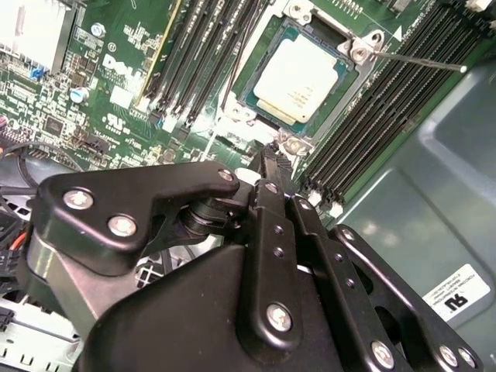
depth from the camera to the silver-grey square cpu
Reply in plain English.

About 191 mm.

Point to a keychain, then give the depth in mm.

I can't spot any keychain.

